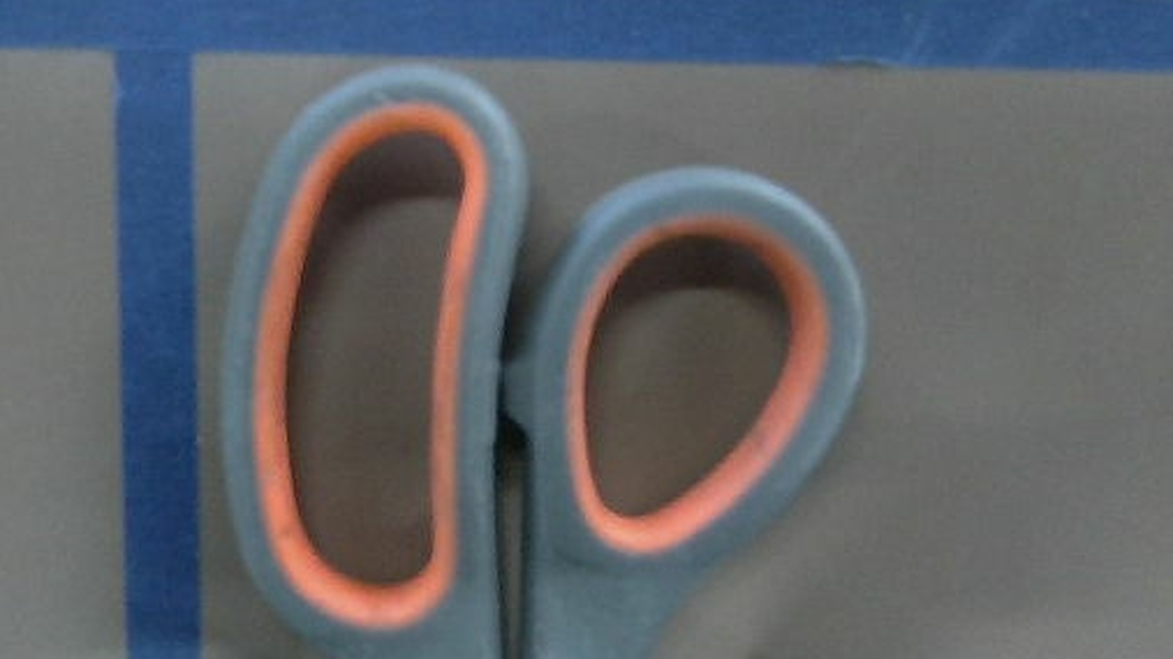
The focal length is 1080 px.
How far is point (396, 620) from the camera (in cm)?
13.4
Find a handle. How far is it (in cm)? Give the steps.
Location: (419, 637)
Edge pixels: (227, 469), (491, 476)
Apparent span = sqrt((491 - 227)^2 + (476 - 469)^2) = 264 px
True span: about 3.3 cm
Distance = focal length * true span / apparent span = 1080 * 3.3 / 264 = 13.5 cm
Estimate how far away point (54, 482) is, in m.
0.143
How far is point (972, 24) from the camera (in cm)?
13.8
